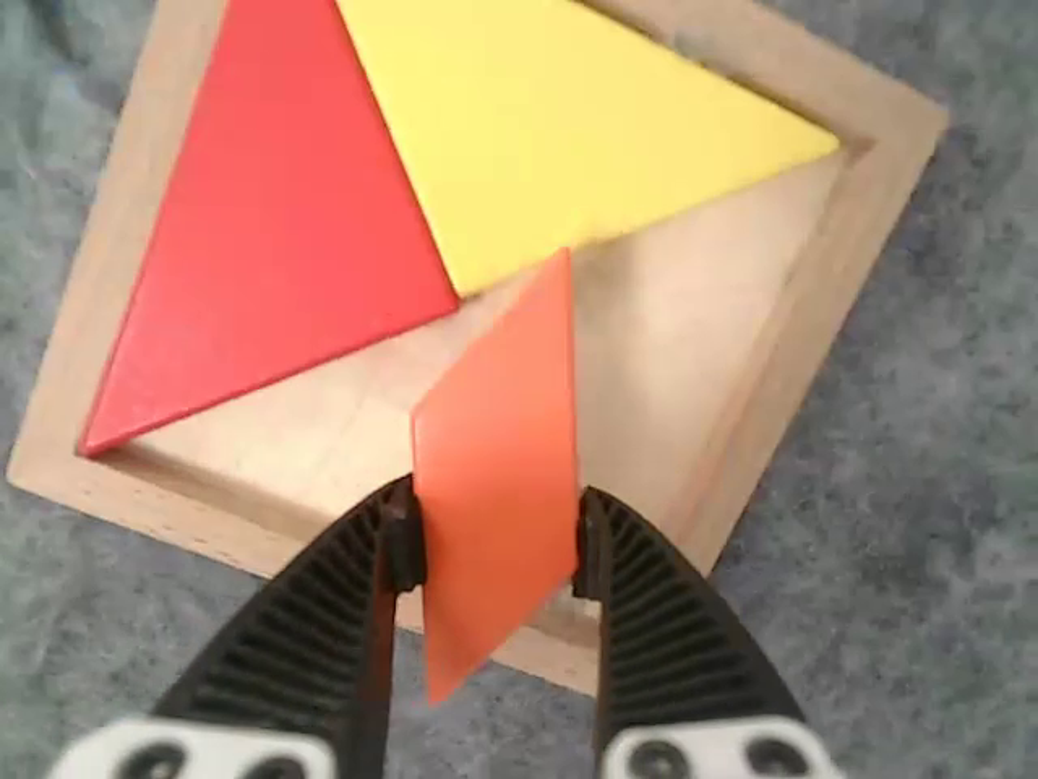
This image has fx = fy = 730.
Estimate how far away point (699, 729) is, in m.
0.075
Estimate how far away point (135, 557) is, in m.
0.140
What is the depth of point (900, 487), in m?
0.144
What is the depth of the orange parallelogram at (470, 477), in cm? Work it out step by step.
Real size ≈ 2.7 cm
Opposite edges: (412, 479), (576, 474)
Apparent size = sqrt((576 - 412)^2 + (479 - 474)^2) = 164 px
Depth = focal length * real size / apparent size = 730 * 2.7 / 164 = 12.0 cm
